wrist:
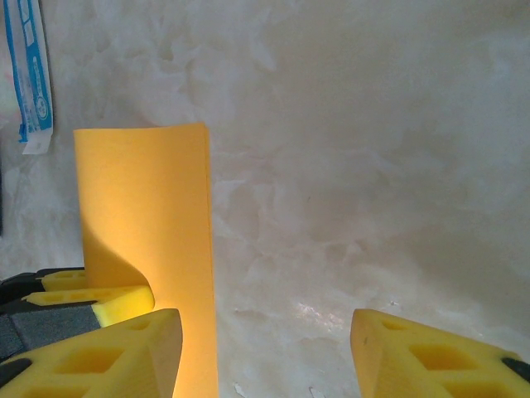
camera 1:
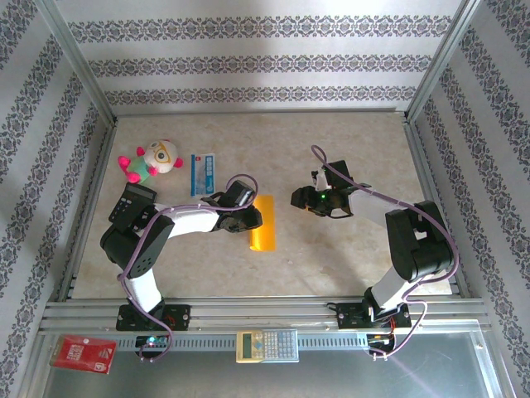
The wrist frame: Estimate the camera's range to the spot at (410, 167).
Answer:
0.105m.
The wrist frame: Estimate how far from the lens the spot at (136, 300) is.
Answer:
0.185m.
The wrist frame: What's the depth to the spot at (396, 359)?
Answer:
0.064m.
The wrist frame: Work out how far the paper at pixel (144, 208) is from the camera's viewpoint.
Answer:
0.190m.
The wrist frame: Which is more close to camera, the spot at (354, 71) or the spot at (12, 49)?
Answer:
The spot at (354, 71).
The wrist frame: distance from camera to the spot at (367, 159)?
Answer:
0.114m.
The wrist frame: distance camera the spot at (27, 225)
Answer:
0.372m.
